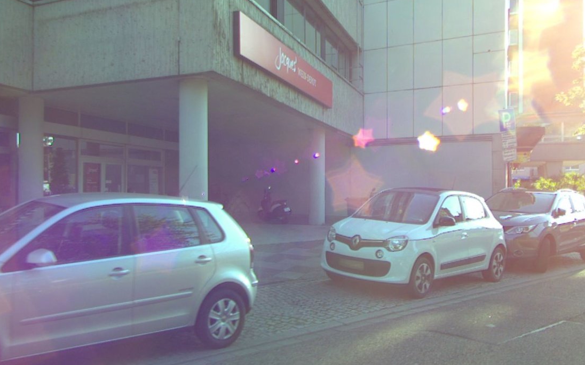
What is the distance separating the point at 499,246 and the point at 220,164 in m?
19.2

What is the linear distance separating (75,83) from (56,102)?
2723 millimetres

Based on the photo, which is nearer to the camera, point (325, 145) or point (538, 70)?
point (325, 145)

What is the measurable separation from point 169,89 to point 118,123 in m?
5.47

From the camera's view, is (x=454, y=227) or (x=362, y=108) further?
(x=362, y=108)

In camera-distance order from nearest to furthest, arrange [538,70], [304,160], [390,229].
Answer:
1. [390,229]
2. [304,160]
3. [538,70]

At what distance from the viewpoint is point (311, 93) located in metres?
16.5

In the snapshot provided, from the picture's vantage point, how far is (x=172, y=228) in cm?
551

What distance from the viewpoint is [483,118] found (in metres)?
22.4

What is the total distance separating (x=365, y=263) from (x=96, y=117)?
1103 centimetres

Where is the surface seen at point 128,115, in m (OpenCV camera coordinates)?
(-5.20, -2.07, 16.31)

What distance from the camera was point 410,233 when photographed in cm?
788

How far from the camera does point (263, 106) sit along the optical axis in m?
15.0

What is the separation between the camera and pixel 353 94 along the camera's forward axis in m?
22.3

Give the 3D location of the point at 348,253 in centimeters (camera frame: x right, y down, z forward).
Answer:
(82, 104, 819)

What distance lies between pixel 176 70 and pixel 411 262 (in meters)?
5.76

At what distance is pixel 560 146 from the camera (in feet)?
165

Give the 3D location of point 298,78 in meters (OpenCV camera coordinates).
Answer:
(0.13, -2.75, 14.71)

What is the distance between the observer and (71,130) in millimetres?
14507

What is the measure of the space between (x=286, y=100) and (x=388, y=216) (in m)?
6.53

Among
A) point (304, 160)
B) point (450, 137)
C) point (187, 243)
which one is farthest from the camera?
point (304, 160)

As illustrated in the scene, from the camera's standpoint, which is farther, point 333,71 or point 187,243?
point 333,71

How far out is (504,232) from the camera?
980cm
